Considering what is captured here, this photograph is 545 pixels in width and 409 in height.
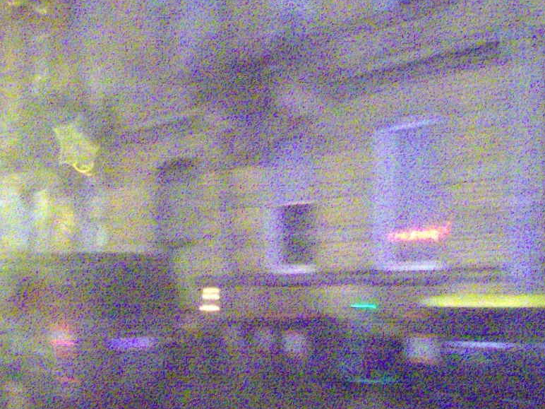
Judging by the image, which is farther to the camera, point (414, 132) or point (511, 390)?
point (414, 132)

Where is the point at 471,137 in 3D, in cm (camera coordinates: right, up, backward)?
(262, 84, -935)

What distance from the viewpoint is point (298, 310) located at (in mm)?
11006

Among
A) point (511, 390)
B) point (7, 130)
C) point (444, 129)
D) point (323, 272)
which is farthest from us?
point (7, 130)

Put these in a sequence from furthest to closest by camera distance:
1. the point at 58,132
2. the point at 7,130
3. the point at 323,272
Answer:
the point at 7,130 > the point at 58,132 > the point at 323,272

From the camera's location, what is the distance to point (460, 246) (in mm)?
9333

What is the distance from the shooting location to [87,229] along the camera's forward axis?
15.7 meters

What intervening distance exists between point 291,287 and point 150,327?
3.76 metres

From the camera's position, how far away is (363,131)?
10586 mm

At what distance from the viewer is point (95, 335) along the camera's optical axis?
7325mm

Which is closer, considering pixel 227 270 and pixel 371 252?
pixel 371 252

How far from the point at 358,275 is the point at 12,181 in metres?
10.6

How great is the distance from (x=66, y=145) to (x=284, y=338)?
7.06 m

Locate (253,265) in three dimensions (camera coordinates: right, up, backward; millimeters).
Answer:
(-314, -1015, -11834)

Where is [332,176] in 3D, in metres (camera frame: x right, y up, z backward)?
(0.92, 0.40, -10.84)

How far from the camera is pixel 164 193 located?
13993mm

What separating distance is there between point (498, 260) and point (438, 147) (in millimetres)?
1898

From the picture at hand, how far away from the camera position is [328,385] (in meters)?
9.89

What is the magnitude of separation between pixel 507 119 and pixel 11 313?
6391 millimetres

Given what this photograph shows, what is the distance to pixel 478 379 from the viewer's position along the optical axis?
7.47 m

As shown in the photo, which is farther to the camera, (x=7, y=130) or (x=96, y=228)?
(x=7, y=130)

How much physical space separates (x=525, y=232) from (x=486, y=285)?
0.82 metres

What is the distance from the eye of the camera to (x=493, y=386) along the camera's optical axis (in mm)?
7394
